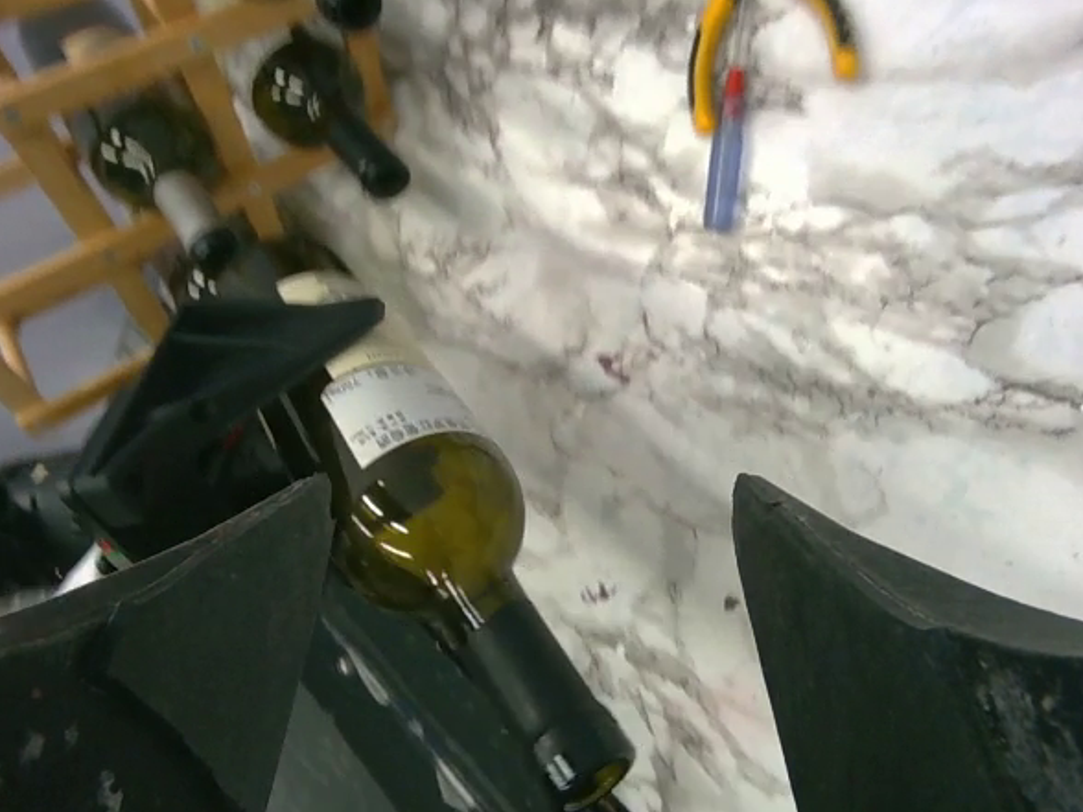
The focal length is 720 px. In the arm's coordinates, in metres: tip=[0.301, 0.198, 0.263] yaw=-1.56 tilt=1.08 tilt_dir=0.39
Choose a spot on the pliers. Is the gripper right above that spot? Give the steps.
Pliers: pixel (844, 48)
Where the gripper would land: (839, 471)
Error right in the image: about 0.018 m
Error up in the image: about 0.201 m
Image right, in the arm's axes = (cos(yaw), sin(yaw)) = (cos(-1.56), sin(-1.56)) = (0.011, -1.000)
Image up, in the arm's axes = (-sin(yaw), cos(yaw)) = (1.000, 0.011)
Move = error right * image right + error up * image up = 0.018 * (0.011, -1.000) + 0.201 * (1.000, 0.011) = (0.201, -0.016) m
New position = tip + move = (0.301, 0.198) + (0.201, -0.016) = (0.502, 0.182) m
Distance to move = sqrt(0.201^2 + (-0.016)^2) = 0.202 m
Lined up (within 0.02 m)? 0.202 >= 0.02, so no
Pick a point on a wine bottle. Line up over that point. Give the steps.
Wine bottle: pixel (428, 492)
Where the gripper would land: (839, 471)
Error right in the image: about -0.084 m
Error up in the image: about -0.004 m
Image right, in the arm's axes = (cos(yaw), sin(yaw)) = (cos(-1.56), sin(-1.56)) = (0.011, -1.000)
Image up, in the arm's axes = (-sin(yaw), cos(yaw)) = (1.000, 0.011)
Move = error right * image right + error up * image up = -0.084 * (0.011, -1.000) + (-0.004) * (1.000, 0.011) = (-0.005, 0.084) m
New position = tip + move = (0.301, 0.198) + (-0.005, 0.084) = (0.296, 0.282) m
Distance to move = sqrt((-0.005)^2 + 0.084^2) = 0.084 m
Lined up before the move (within 0.02 m)? 0.084 >= 0.02, so no
